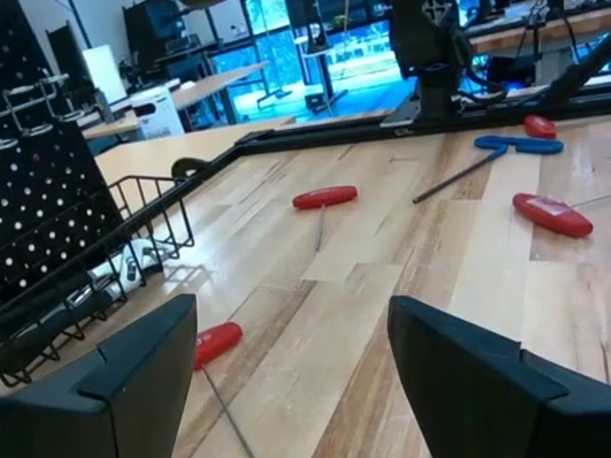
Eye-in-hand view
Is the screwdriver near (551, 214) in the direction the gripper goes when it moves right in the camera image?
Yes

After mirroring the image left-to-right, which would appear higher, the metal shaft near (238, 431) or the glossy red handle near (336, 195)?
The glossy red handle

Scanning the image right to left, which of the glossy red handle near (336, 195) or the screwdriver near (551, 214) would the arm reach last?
The glossy red handle

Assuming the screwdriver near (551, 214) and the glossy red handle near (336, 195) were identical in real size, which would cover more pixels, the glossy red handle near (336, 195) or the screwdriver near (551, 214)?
The screwdriver

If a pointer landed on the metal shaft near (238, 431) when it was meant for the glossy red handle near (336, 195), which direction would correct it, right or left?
Right

